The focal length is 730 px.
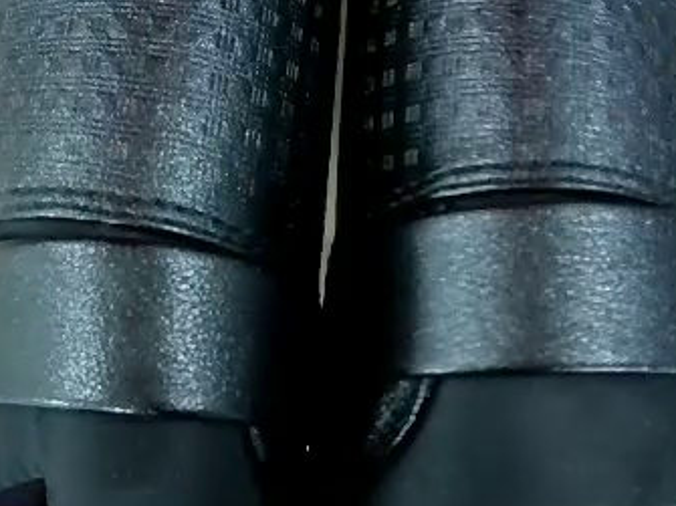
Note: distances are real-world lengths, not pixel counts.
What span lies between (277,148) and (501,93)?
3.5cm

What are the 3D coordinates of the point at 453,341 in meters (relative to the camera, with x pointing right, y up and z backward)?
(0.016, -0.012, -0.100)

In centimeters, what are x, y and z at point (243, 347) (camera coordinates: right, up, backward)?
(-1.4, -1.4, -10.4)

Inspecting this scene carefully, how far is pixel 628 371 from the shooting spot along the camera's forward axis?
0.308 feet

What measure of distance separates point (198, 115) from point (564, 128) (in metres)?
0.052

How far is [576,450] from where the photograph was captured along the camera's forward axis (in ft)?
0.304

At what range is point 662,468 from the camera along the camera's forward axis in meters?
0.094

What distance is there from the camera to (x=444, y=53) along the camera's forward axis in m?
0.106

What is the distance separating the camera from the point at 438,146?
107 mm

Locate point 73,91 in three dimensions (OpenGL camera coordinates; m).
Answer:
(-0.038, 0.023, -0.099)

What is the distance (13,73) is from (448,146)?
6.6cm

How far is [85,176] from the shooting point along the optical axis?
98 mm

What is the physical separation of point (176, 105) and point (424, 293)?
44mm

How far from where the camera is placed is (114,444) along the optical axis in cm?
9.5

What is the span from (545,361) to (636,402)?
0.015m

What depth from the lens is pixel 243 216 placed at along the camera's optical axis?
0.107 metres

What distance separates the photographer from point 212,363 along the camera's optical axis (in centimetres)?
10.0

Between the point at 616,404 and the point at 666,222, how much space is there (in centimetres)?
2.6
